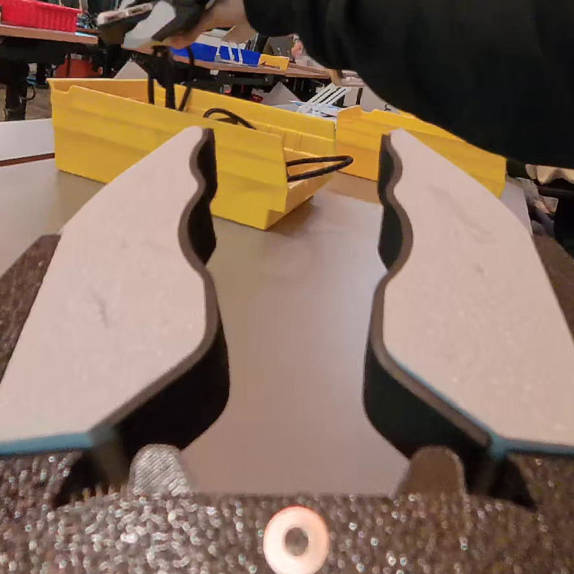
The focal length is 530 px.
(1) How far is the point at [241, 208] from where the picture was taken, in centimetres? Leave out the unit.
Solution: 54.7
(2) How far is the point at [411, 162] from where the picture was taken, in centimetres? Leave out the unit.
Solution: 10.8
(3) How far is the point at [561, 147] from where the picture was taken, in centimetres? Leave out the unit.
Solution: 35.3
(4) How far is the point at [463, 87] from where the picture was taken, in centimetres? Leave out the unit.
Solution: 36.0
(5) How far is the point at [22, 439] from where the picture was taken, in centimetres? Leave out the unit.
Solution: 6.7
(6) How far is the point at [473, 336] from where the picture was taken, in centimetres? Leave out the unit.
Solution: 7.6
